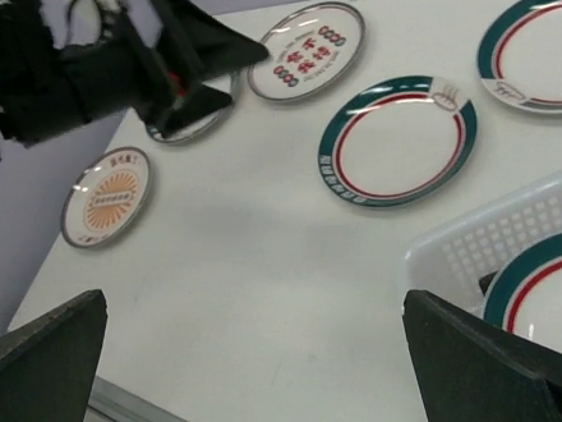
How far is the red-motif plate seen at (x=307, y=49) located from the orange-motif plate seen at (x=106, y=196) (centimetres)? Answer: 41.7 cm
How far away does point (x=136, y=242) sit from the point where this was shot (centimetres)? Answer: 77.1 cm
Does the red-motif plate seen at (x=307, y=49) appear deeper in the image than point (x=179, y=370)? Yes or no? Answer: Yes
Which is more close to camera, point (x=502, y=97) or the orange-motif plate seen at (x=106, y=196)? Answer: Point (x=502, y=97)
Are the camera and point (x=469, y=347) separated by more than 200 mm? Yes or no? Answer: No
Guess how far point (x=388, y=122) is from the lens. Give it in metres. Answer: 0.651 m
